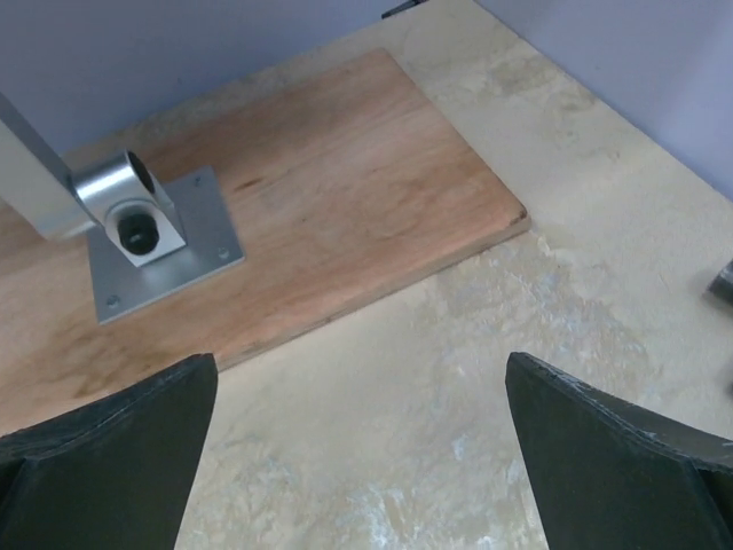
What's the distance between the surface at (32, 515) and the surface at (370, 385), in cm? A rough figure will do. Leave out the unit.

21

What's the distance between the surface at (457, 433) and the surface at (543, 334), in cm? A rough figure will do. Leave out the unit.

7

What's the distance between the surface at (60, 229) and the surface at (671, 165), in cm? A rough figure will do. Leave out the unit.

38

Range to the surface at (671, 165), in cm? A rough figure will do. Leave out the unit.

32

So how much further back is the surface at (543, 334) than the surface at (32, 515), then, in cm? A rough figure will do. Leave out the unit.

20

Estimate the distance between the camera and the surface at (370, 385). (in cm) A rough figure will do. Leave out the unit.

27

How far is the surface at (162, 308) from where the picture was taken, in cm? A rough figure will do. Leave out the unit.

31

